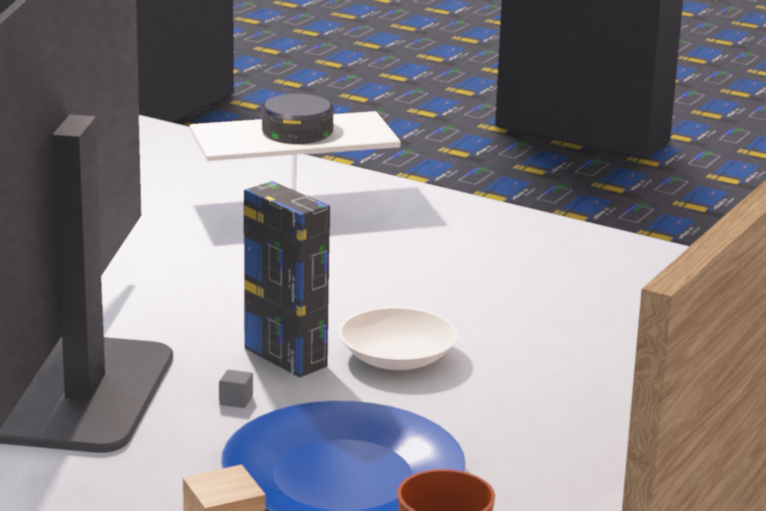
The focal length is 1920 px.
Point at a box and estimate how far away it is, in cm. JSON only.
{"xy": [286, 277], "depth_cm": 189.6}
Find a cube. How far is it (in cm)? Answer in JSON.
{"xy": [235, 388], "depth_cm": 185.7}
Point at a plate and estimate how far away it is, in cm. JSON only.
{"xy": [339, 454], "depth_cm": 177.8}
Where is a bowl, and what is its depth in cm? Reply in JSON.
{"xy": [397, 337], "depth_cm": 200.3}
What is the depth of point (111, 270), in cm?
215.2
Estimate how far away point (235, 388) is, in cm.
185.7
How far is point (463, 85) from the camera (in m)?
4.68
